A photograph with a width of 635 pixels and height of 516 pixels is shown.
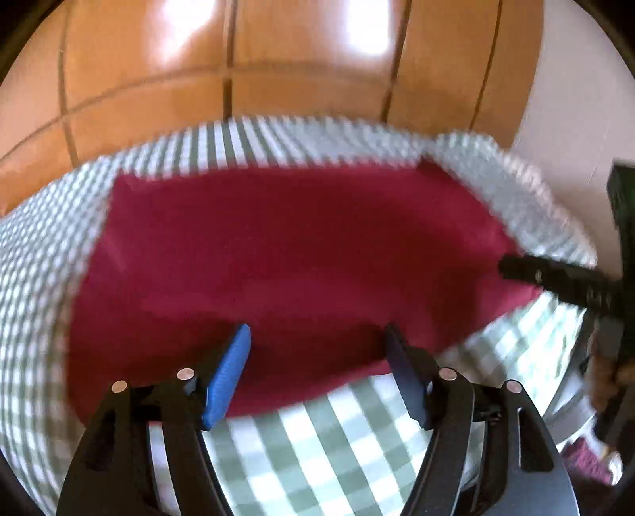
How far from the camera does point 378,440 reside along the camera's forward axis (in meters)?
0.107

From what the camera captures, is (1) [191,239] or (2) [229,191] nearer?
(1) [191,239]

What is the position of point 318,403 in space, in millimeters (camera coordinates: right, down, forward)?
(0, 78, 121)

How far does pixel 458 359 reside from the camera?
0.150m

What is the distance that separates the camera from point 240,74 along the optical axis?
13.39 inches

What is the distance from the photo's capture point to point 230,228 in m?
0.188

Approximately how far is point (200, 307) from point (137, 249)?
0.276 ft

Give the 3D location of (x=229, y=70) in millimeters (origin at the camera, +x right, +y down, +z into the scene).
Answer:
(-168, -363, 328)

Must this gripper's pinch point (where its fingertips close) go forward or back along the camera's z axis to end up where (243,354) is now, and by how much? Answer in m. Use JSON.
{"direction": "back", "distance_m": 0.024}

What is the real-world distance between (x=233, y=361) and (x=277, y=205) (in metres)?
0.152

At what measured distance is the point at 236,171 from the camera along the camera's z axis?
242mm

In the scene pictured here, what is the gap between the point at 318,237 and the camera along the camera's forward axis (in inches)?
7.64

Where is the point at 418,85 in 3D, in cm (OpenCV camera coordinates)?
(26.0, -46.6, 47.3)

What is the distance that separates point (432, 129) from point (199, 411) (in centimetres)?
80.4

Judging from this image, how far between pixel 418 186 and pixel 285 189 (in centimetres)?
16.3

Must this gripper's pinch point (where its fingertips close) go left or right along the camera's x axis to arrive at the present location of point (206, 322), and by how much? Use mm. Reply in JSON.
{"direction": "left", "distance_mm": 68}

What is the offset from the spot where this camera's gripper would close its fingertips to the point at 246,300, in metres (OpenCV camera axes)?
(-0.046, -0.011, 0.019)

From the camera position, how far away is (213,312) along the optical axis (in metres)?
0.139

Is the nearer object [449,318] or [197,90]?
[449,318]

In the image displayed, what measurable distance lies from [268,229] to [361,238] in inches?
3.00

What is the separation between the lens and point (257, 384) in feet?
0.386

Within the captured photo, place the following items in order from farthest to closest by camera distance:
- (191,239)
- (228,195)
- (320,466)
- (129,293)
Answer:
(228,195)
(191,239)
(129,293)
(320,466)

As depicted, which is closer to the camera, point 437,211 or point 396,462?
point 396,462

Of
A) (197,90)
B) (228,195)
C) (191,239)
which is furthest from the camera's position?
(197,90)

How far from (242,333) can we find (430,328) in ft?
0.399

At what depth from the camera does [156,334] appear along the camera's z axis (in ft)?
0.399

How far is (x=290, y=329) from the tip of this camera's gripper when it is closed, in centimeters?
2.0
